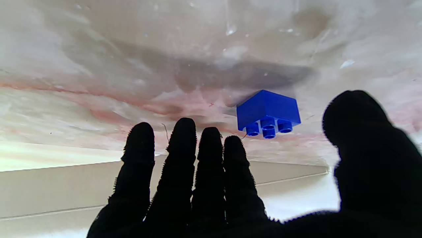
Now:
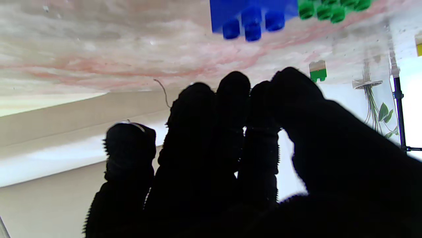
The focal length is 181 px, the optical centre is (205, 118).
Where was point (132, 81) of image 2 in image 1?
hidden
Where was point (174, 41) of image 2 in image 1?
[381, 59]
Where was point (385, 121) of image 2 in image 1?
out of view
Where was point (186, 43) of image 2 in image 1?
[387, 68]
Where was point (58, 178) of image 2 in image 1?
out of view
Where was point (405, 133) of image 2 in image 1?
out of view
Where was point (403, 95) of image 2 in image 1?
out of view
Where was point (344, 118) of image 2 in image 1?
on the gripper
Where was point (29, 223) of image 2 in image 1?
out of view
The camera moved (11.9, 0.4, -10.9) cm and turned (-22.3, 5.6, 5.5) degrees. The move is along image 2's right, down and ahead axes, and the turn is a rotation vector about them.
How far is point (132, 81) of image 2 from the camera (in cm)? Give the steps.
In image 1: hidden, so can't triangulate
Estimated depth ≈ 33.6 cm
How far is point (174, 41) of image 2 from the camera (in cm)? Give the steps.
In image 1: (381, 59)
Lens distortion: small
Corrected for the turn = (381, 59) rotated by (22.3, -5.6, -5.5) degrees = (377, -45)
Shift in x = 377 − 174 = 203 px
Pixels from centre = 377 − 205 = 172 px
Depth = (focal length × move right − pixels from centre × move ahead) / shift = (181 × 11.9 − 172 × (-10.9)) / 203 = (2153.9 − (-1874.8)) / 203 = 4028.7 / 203 = 19.8 cm
